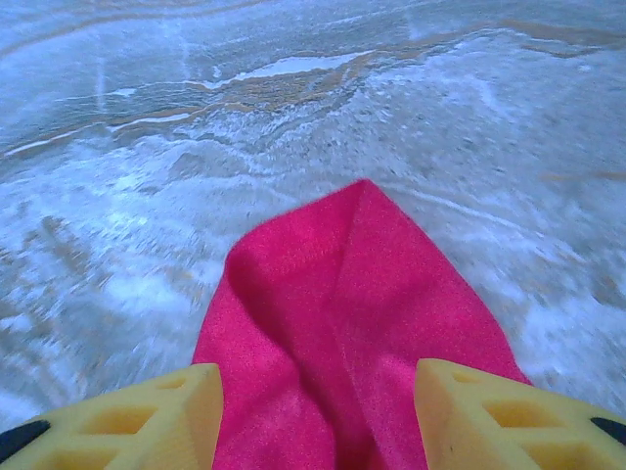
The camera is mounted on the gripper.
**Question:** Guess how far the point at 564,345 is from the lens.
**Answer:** 15 centimetres.

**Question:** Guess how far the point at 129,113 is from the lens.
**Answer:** 17 centimetres.

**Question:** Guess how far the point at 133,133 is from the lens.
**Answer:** 17 centimetres.

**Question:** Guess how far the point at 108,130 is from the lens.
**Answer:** 17 centimetres.

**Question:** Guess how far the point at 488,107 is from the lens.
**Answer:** 15 centimetres.

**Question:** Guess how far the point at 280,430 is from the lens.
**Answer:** 15 centimetres.

